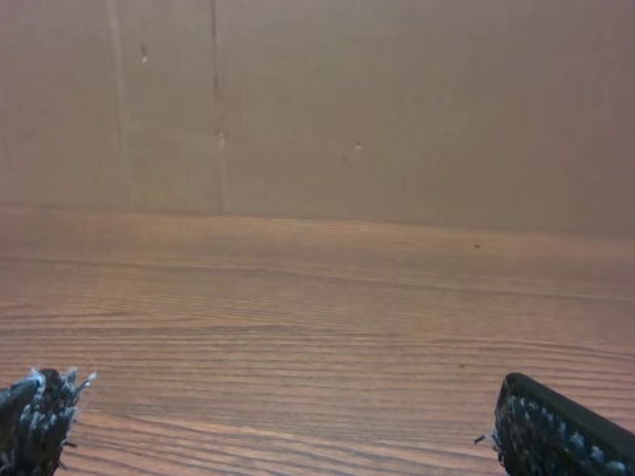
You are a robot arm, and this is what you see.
[request] Depth of the plain brown cardboard wall at 400,106 from the viewer? No need to be exact.
[reply] 57 centimetres, roughly.
[request] What's the camera depth reading for the spot at pixel 189,44? No need to be exact.
[reply] Estimated at 55 centimetres.
[request] I'd like the distance from the camera to the spot at pixel 552,97. No need to be exact.
[reply] 55 centimetres, roughly.
[request] How far is the spot at pixel 89,265 from where the picture was taken? No need to be exact.
[reply] It's about 50 centimetres away.
